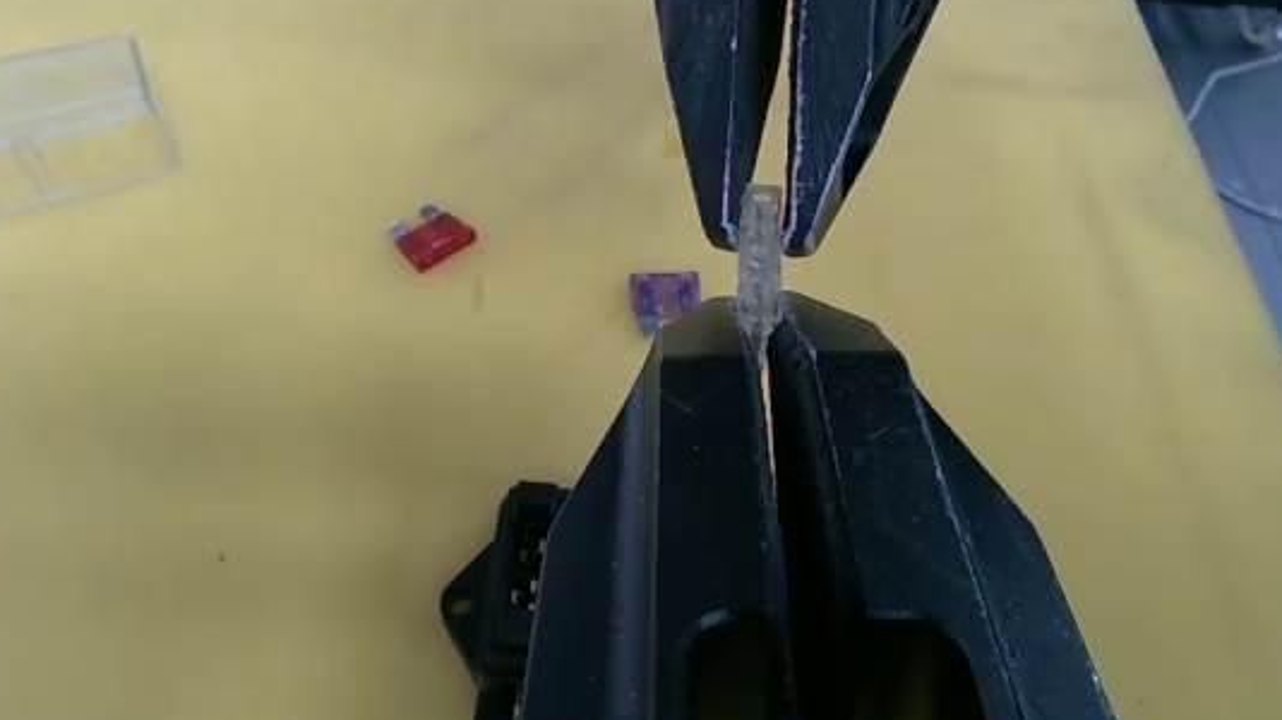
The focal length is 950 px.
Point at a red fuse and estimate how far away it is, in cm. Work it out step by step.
Location: (435, 243)
Opposite edges: (401, 253), (459, 219)
Size in the image = sqrt((459 - 401)**2 + (253 - 219)**2) = 67 px
True size ~ 1.7 cm
Distance from the camera = focal length * true size / size in the image = 950 * 1.7 / 67 = 24.1 cm
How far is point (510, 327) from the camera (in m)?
0.235
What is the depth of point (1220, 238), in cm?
27.6
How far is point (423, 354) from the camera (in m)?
0.228
